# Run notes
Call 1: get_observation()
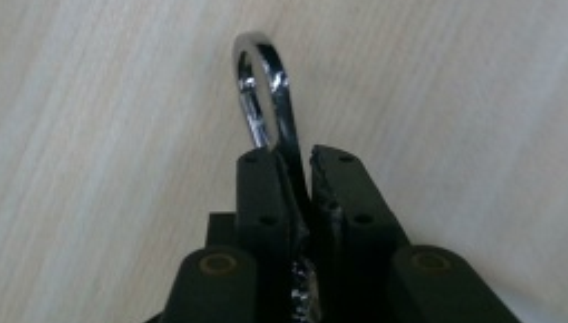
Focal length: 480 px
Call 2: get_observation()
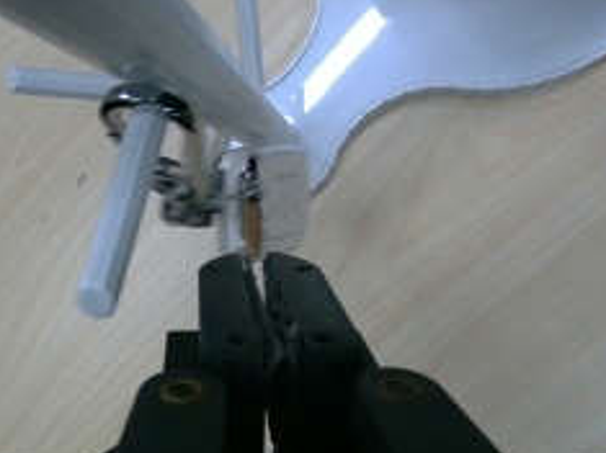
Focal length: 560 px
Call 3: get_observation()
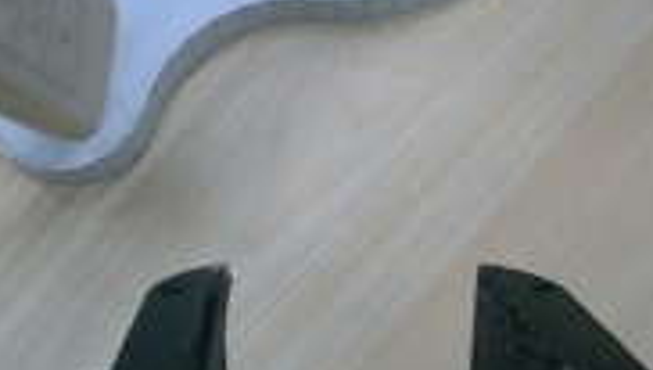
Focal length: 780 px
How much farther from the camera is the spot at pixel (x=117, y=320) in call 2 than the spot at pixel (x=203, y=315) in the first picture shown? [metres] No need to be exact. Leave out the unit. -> 0.25
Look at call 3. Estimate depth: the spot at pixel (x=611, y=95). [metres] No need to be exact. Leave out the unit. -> 0.27
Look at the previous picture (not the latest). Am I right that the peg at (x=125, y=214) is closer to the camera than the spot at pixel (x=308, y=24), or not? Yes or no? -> Yes
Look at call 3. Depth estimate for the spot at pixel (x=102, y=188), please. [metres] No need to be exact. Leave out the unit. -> 0.26
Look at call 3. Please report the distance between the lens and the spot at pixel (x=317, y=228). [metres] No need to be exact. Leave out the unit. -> 0.26
